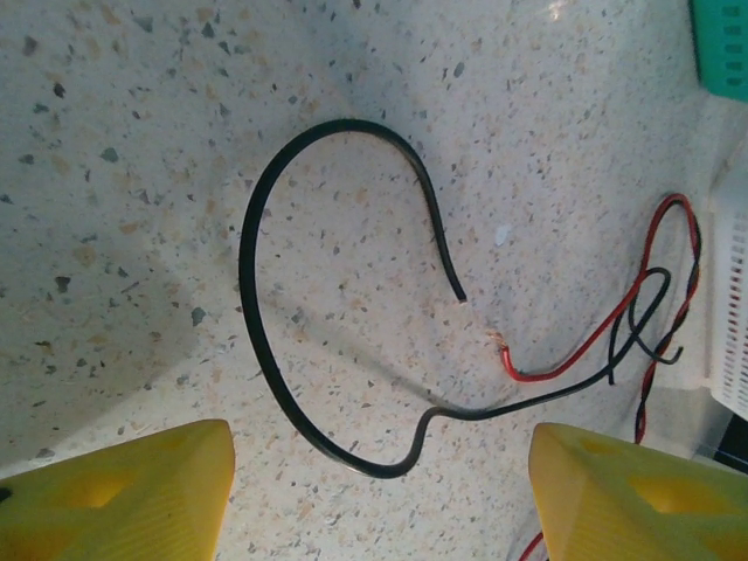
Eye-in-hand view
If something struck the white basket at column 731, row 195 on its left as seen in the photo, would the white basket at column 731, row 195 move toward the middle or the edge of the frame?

The edge

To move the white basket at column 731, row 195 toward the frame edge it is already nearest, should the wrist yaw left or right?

Left

